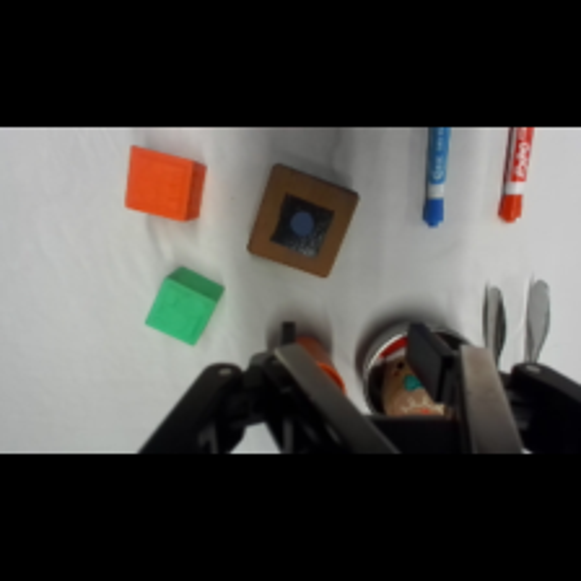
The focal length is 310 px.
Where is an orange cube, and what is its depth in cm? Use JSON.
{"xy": [164, 182], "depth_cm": 28.9}
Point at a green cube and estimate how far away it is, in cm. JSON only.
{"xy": [182, 304], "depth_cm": 32.1}
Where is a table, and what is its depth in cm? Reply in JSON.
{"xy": [79, 338], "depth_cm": 38.4}
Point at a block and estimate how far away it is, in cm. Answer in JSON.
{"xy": [304, 221], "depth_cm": 31.5}
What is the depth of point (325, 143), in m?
0.329
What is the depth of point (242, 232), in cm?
35.3
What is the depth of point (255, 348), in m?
0.393
